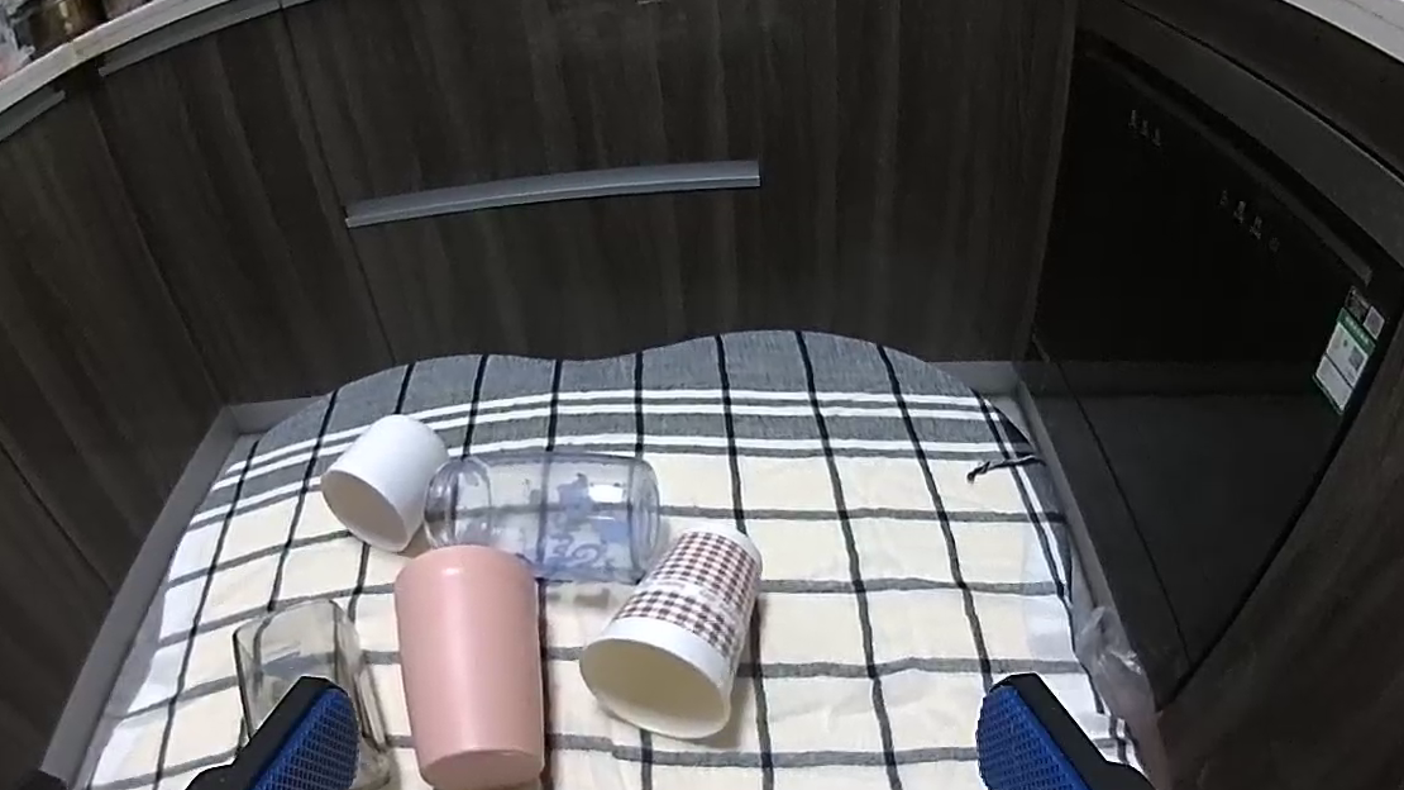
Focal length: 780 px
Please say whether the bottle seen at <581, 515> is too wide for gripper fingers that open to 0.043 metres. yes
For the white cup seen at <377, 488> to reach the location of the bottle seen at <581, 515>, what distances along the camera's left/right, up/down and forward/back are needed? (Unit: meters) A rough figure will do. right: 0.12 metres, then down: 0.01 metres, then back: 0.02 metres
